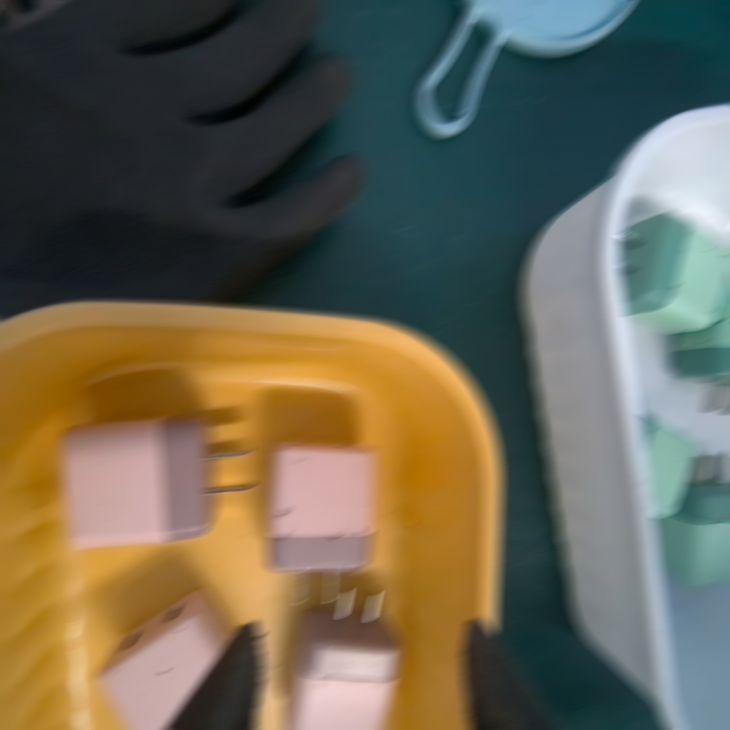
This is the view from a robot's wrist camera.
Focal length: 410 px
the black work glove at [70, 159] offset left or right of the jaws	92 millimeters left
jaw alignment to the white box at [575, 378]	85 millimeters right / 17 millimeters up
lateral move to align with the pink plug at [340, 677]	9 millimeters left
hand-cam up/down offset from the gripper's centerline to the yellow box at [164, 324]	53 millimeters up
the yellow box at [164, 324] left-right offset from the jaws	53 millimeters left
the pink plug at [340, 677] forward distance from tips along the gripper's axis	35 millimeters
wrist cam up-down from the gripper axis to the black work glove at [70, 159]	91 millimeters up
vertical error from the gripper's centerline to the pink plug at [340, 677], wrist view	81 millimeters down
